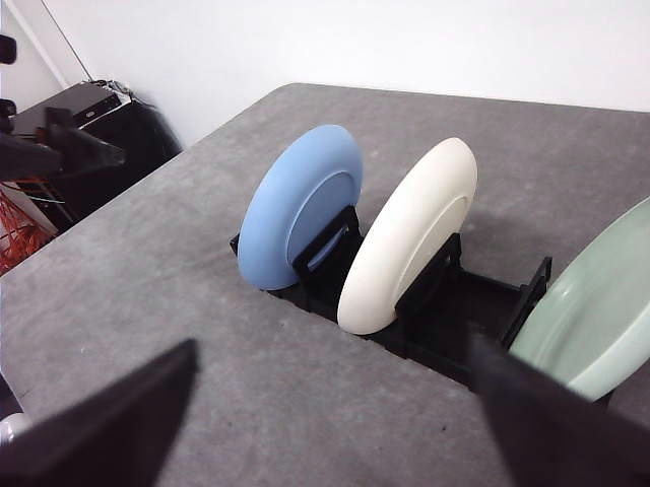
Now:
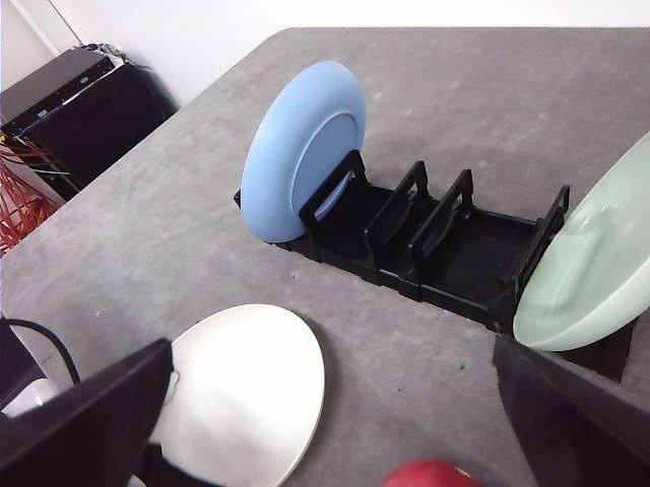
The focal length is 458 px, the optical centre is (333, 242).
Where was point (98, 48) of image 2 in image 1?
[106, 84]
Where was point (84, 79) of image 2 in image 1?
[90, 113]
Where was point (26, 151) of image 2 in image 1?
[24, 178]
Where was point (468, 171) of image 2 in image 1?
[457, 235]
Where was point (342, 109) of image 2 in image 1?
[342, 168]
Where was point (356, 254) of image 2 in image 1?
hidden
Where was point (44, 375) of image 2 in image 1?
[20, 410]
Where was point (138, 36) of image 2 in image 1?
[148, 77]
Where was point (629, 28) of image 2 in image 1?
[612, 110]
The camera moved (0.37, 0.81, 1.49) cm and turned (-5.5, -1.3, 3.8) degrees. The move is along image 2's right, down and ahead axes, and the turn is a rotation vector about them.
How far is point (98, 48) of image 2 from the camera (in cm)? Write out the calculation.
In image 1: (106, 84)
Lens distortion: small
With the camera's turn undone = (106, 84) rotated by (5.5, 1.3, -3.8) degrees = (99, 51)
Parallax in y = 51 - 48 = 3 px, too small to triangulate
Depth by eye ~ 171.7 cm
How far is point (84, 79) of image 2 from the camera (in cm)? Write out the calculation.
In image 1: (90, 113)
Lens distortion: small
With the camera's turn undone = (90, 113) rotated by (5.5, 1.3, -3.8) degrees = (86, 83)
Parallax in y = 83 - 79 = 4 px, too small to triangulate
Depth by eye ~ 157.5 cm
